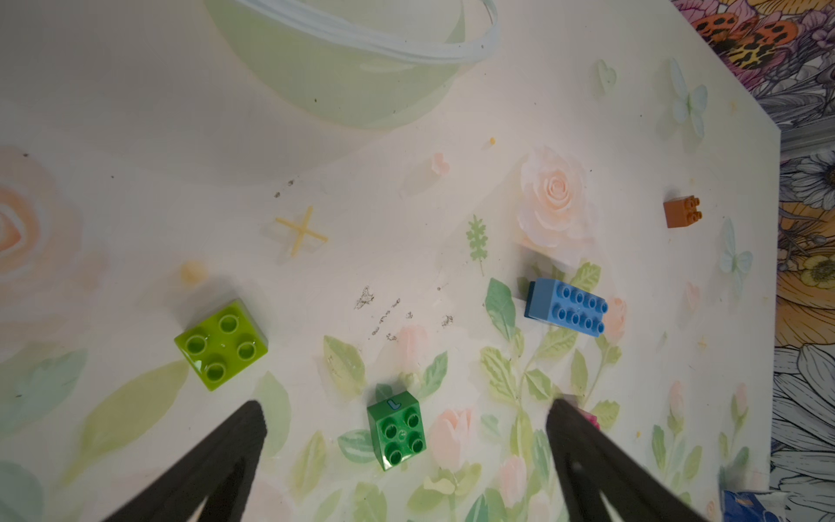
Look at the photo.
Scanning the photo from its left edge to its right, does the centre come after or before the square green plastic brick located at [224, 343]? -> after
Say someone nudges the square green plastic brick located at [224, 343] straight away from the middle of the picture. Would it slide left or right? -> left
